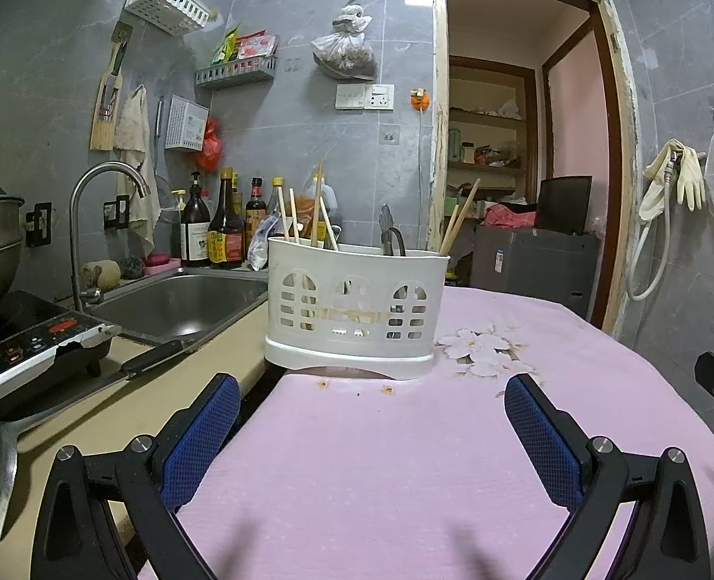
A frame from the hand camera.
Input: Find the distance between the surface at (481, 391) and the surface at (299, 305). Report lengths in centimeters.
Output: 20.0 centimeters or so.
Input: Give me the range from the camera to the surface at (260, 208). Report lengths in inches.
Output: Roughly 34.6 inches from the viewpoint.
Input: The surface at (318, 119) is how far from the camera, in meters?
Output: It's roughly 0.841 meters from the lens.
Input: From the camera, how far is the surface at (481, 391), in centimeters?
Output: The camera is 28.7 centimeters from the surface at (481, 391).
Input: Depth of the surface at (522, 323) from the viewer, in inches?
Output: It's 18.7 inches away.
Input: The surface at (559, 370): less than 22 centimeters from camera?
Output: No
